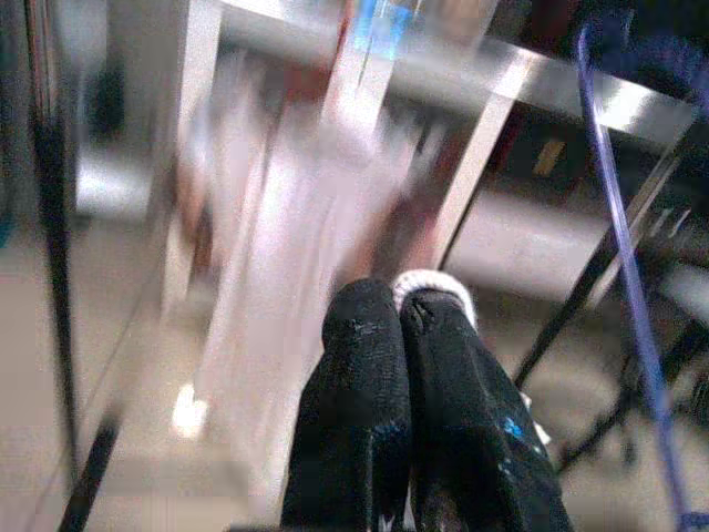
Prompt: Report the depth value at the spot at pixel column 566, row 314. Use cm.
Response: Estimated at 71.4 cm.

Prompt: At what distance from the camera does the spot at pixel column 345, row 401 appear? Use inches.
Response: Maybe 2.4 in.

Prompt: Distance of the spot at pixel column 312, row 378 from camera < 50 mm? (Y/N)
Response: N

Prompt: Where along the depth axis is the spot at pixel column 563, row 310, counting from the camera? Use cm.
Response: Roughly 71.8 cm from the viewpoint.

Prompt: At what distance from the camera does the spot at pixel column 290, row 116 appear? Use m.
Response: The camera is 0.482 m from the spot at pixel column 290, row 116.

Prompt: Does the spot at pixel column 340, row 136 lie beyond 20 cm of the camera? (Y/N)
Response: Y

